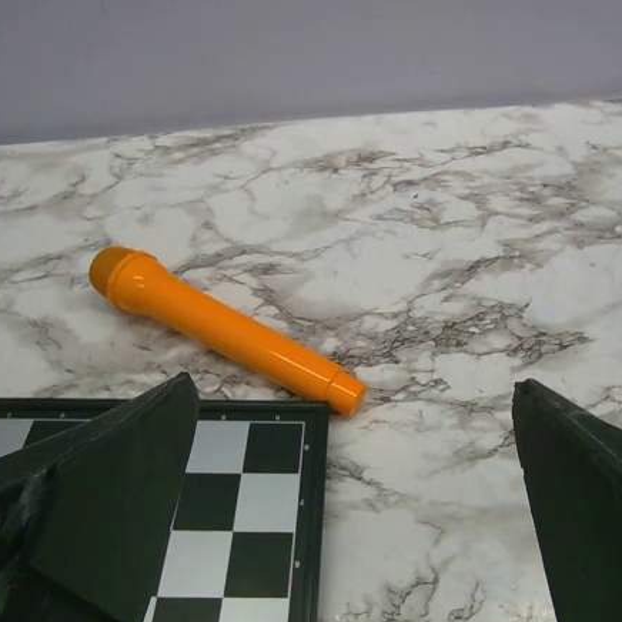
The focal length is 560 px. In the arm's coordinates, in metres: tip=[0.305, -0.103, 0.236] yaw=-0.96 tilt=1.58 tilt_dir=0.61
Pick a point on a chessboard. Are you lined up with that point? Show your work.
Chessboard: pixel (237, 595)
Going straight down, the gripper lands at: (359, 604)
Offset right in the picture ≈ -0.066 m
Offset up in the picture ≈ 0.000 m
Picture right, in the arm's axes = (cos(yaw), sin(yaw)) = (cos(-0.96), sin(-0.96)) = (0.574, -0.819)
Picture up, in the arm's axes = (-sin(yaw), cos(yaw)) = (0.819, 0.574)
Move = offset right * picture right + offset up * picture up = -0.066 * (0.574, -0.819) + 0.000 * (0.819, 0.574) = (-0.038, 0.054) m
New position = tip + move = (0.305, -0.103) + (-0.038, 0.054) = (0.267, -0.049) m
Distance to move = sqrt((-0.038)^2 + 0.054^2) = 0.066 m
Lined up (within 0.02 m)? 0.066 >= 0.02, so no
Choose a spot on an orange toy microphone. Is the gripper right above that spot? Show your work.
Orange toy microphone: pixel (130, 277)
Going straight down, the gripper lands at: (359, 604)
Offset right in the picture ≈ -0.171 m
Offset up in the picture ≈ 0.210 m
Picture right, in the arm's axes = (cos(yaw), sin(yaw)) = (cos(-0.96), sin(-0.96)) = (0.574, -0.819)
Picture up, in the arm's axes = (-sin(yaw), cos(yaw)) = (0.819, 0.574)
Move = offset right * picture right + offset up * picture up = -0.171 * (0.574, -0.819) + 0.210 * (0.819, 0.574) = (0.074, 0.261) m
New position = tip + move = (0.305, -0.103) + (0.074, 0.261) = (0.379, 0.158) m
Distance to move = sqrt(0.074^2 + 0.261^2) = 0.271 m
Lined up (within 0.02 m)? 0.271 >= 0.02, so no
